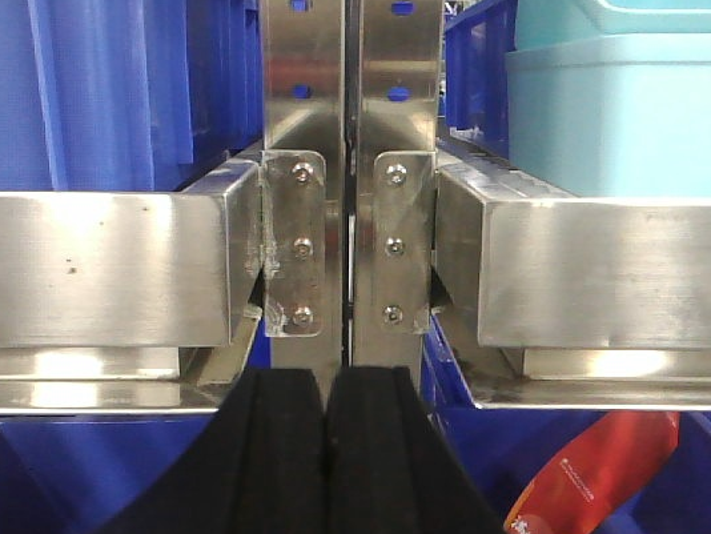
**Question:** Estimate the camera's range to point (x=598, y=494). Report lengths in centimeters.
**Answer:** 88.8

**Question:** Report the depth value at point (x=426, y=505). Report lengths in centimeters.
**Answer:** 7.9

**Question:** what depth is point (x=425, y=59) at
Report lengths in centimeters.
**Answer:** 38.1

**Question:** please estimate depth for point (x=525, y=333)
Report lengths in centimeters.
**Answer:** 31.4

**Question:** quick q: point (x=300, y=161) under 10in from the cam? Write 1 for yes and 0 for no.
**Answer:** 0

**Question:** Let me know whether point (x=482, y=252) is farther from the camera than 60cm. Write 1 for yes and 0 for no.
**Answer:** 0

